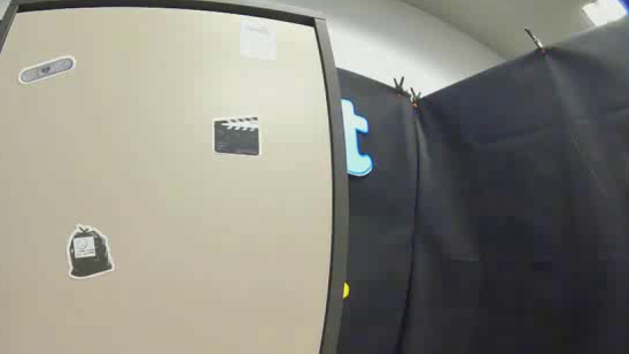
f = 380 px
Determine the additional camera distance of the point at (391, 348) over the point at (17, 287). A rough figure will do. Approximately 81 cm
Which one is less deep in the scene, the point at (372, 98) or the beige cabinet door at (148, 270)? The beige cabinet door at (148, 270)
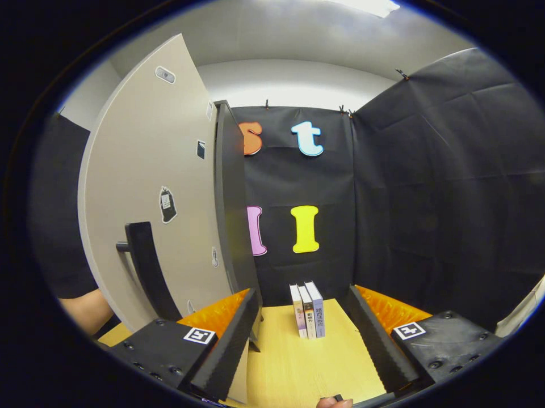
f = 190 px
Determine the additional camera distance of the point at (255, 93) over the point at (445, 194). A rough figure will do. Approximately 64 cm
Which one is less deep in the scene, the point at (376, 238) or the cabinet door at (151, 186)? The cabinet door at (151, 186)
